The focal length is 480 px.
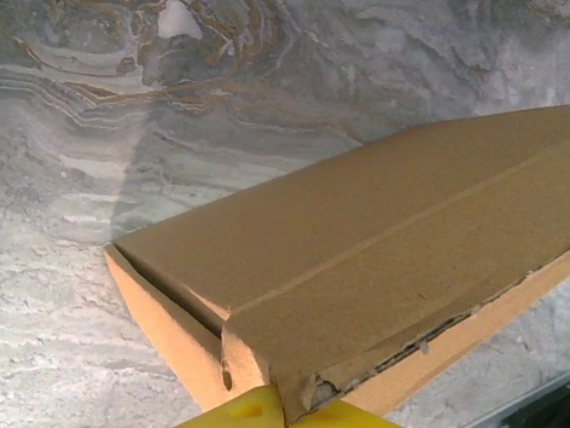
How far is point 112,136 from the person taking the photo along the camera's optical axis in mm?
217

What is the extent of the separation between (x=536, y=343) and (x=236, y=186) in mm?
315

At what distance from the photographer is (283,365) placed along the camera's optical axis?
8.2cm

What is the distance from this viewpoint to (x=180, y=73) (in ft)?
0.757

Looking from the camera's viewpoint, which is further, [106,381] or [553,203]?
[106,381]

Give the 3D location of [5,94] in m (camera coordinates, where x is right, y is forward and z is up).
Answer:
(-0.115, 0.194, 0.049)

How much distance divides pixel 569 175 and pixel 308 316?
96 mm

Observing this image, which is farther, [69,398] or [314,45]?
[314,45]

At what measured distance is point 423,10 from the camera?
305 mm

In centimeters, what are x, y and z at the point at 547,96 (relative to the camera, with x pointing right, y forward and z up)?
(20.7, 37.9, 9.3)

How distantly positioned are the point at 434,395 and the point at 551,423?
153 millimetres

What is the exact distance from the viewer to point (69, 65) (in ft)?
0.674

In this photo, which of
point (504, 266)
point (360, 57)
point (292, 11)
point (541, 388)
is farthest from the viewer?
point (541, 388)

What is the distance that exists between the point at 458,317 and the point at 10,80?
0.195 m

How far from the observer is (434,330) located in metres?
0.087

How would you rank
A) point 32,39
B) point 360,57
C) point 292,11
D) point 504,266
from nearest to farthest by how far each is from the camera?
point 504,266 < point 32,39 < point 292,11 < point 360,57

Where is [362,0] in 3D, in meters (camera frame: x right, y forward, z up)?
(0.045, 0.281, 0.124)

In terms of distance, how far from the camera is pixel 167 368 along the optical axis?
23.9 cm

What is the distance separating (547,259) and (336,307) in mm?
47

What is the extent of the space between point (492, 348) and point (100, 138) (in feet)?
1.074

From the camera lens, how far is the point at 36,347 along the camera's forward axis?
207 mm

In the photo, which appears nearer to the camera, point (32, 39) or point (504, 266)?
point (504, 266)

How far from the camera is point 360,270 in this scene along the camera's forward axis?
0.354ft
